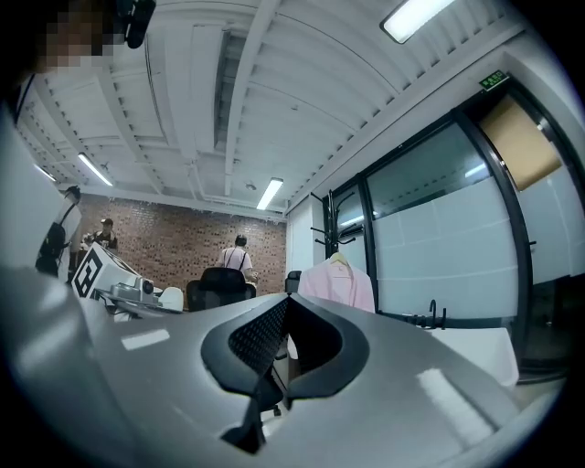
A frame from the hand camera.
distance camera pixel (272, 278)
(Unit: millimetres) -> Approx. 3365 mm.
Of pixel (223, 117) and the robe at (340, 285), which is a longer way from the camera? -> Pixel (223, 117).
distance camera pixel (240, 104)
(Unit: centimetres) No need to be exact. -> Approx. 110 cm.
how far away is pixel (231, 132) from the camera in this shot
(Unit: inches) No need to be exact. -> Approx. 56 in.
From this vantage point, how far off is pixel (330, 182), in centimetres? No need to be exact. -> Approx. 237 cm.
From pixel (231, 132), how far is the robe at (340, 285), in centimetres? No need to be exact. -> Approx. 196 cm.
